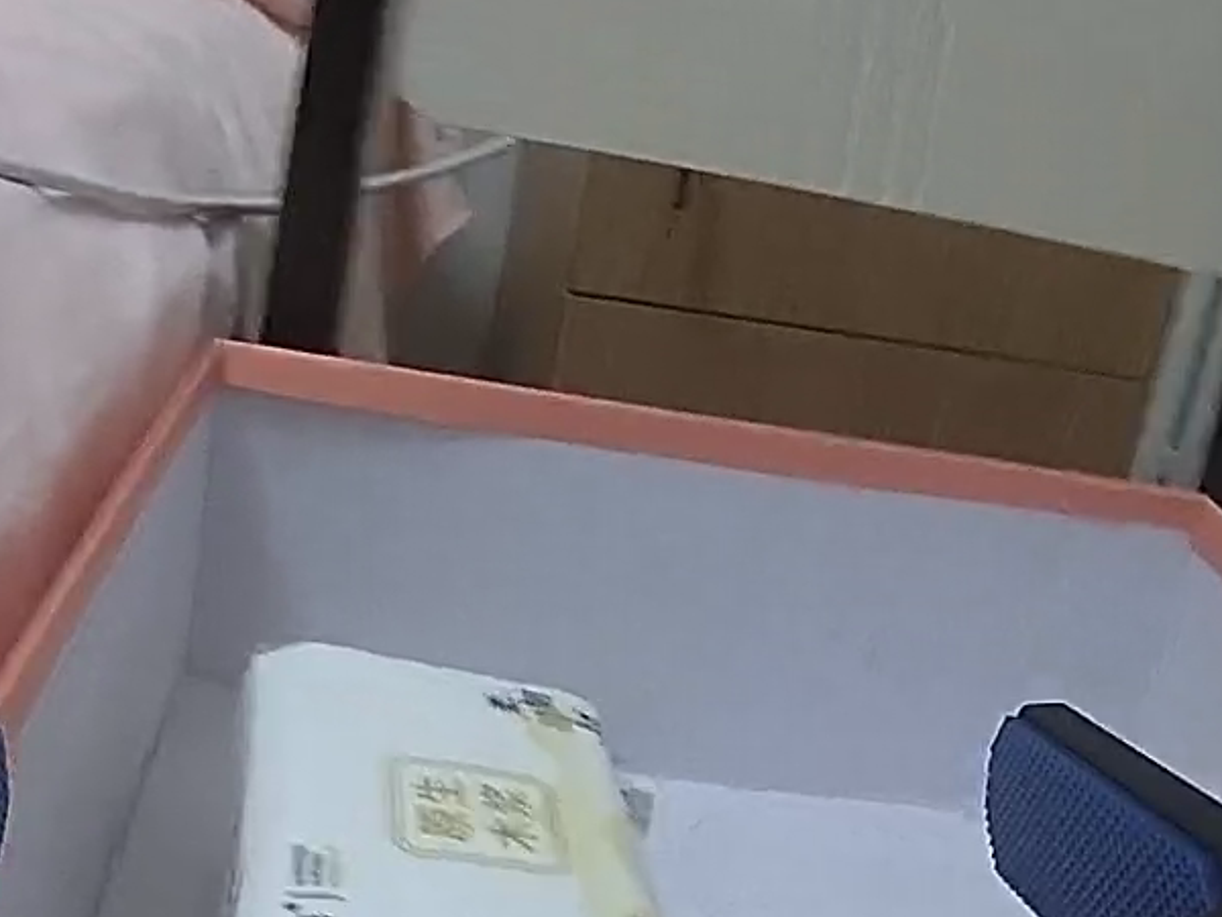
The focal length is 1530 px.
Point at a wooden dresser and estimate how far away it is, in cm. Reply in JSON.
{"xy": [683, 290], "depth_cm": 90.1}
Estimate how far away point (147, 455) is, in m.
0.329
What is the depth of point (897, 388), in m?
0.936
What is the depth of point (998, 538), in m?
0.428
